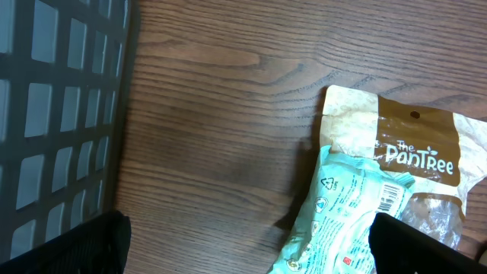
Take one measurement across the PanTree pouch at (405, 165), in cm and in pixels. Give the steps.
Physical span: about 12.9 cm
Opposite edges: (320, 138), (472, 186)
Span in pixels = sqrt((472 - 320)^2 + (186 - 138)^2) = 159 px
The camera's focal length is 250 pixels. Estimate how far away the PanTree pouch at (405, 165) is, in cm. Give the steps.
Depth = focal length * physical span / span in pixels = 250 * 12.9 / 159 = 20.3 cm
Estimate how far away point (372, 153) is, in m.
0.195
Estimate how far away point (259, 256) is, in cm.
24.7
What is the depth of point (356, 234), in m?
0.192
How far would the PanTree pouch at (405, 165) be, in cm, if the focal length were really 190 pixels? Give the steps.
Depth = focal length * physical span / span in pixels = 190 * 12.9 / 159 = 15.4 cm
